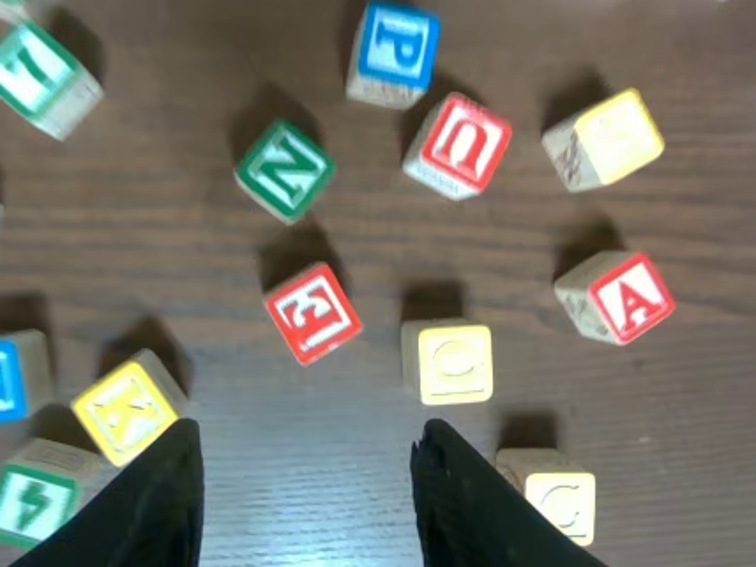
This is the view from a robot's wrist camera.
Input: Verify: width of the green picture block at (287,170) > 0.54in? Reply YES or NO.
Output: YES
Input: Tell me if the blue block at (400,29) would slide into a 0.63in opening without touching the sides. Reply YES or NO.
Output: NO
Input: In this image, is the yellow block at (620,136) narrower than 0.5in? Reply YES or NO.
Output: NO
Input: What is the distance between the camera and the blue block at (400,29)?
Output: about 9in
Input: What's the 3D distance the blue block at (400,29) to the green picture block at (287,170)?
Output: about 3in
